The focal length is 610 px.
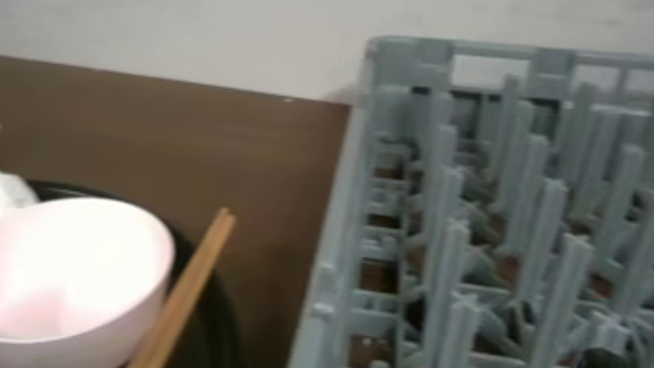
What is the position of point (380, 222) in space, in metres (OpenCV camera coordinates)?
(0.037, 0.027, 0.438)

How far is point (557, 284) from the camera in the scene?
30.0cm

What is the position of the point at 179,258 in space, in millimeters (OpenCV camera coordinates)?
(-93, 47, 379)

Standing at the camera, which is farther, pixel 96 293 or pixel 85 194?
pixel 85 194

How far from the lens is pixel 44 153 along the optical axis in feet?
1.705

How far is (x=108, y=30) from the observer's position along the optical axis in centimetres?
67.2

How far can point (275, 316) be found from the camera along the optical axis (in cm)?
36.6

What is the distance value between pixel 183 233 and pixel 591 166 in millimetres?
321

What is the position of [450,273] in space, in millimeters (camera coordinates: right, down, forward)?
(58, 42, 302)

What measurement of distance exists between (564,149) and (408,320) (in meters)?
0.255

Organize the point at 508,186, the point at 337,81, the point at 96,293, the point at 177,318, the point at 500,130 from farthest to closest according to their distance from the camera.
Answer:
1. the point at 337,81
2. the point at 500,130
3. the point at 508,186
4. the point at 96,293
5. the point at 177,318

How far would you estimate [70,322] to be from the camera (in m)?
0.339

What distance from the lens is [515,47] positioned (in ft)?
1.728

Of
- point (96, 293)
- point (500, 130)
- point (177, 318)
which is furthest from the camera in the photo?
point (500, 130)

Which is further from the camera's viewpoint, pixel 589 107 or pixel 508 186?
pixel 589 107

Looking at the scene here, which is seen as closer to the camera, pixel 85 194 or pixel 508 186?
pixel 85 194

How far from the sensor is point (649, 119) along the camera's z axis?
19.96 inches

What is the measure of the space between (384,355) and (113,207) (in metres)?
0.178

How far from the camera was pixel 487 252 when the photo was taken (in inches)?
15.85

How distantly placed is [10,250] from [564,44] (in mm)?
495

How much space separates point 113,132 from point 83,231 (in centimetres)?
22.2

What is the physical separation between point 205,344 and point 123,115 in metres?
0.336

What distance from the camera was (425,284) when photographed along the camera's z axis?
370mm
